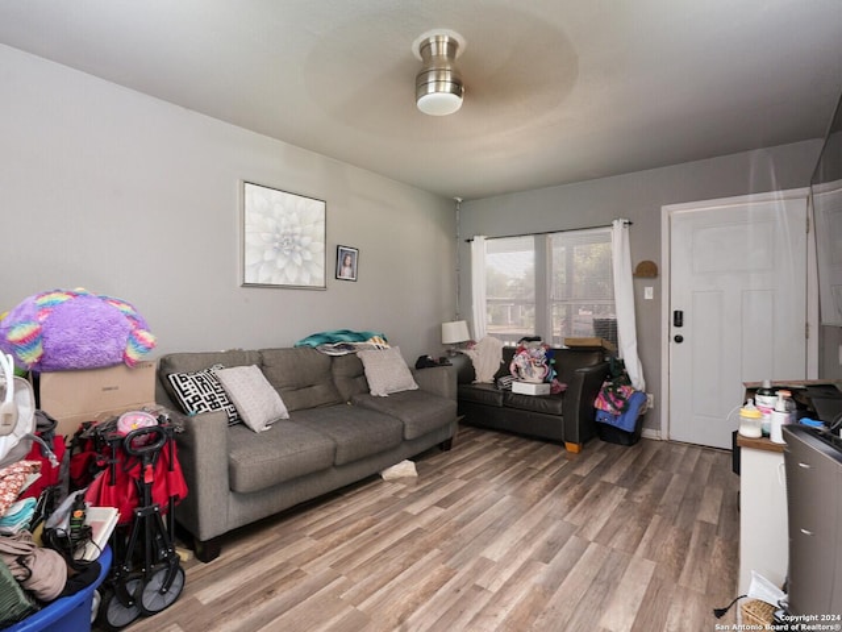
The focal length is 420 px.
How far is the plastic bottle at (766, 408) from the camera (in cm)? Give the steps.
Edge pixels: (771, 383), (762, 432)
Actual size ≈ 19.9 cm
Size in the image = √((771 - 762)² + (432 - 383)²) = 50 px
Distance = focal length · actual size / size in the image = 420 · 19.9 / 50 = 167.2 cm
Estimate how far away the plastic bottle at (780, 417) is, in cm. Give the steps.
Edge pixels: (790, 392), (774, 443)
Actual size ≈ 19.8 cm
Size in the image = √((790 - 774)² + (443 - 392)²) = 53 px
Distance = focal length · actual size / size in the image = 420 · 19.8 / 53 = 156.9 cm
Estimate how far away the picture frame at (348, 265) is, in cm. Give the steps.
Edge pixels: (347, 246), (346, 281)
Actual size ≈ 32.1 cm
Size in the image = √((347 - 346)² + (281 - 246)²) = 35 px
Distance = focal length · actual size / size in the image = 420 · 32.1 / 35 = 385.2 cm
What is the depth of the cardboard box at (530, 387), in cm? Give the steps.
Edge pixels: (511, 387), (550, 389)
Actual size ≈ 35.3 cm
Size in the image = √((550 - 511)² + (389 - 387)²) = 39 px
Distance = focal length · actual size / size in the image = 420 · 35.3 / 39 = 380.2 cm
